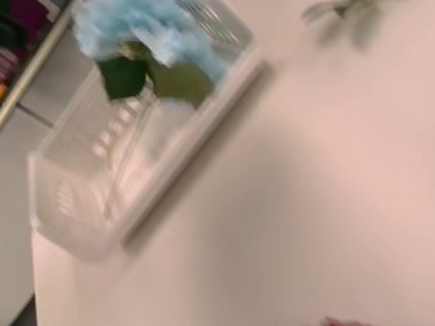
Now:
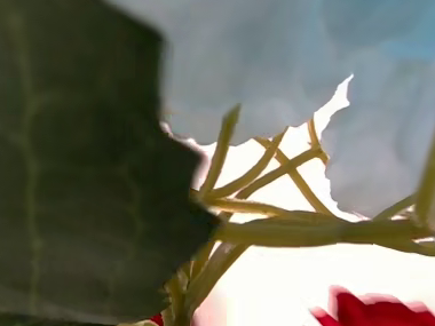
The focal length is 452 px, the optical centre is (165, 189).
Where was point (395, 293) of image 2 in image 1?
out of view
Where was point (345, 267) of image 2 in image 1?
out of view
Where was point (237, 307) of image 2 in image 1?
out of view
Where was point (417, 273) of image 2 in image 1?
out of view
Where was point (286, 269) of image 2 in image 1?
out of view
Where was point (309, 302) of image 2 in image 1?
out of view
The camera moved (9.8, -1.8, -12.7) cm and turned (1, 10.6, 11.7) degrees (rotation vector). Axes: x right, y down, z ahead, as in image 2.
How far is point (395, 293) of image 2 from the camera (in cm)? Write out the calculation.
Same point in image 1: out of view, so can't triangulate
Depth ≈ 27.0 cm
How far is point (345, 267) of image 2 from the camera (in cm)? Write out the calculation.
Same point in image 1: out of view, so can't triangulate
Depth ≈ 29.9 cm
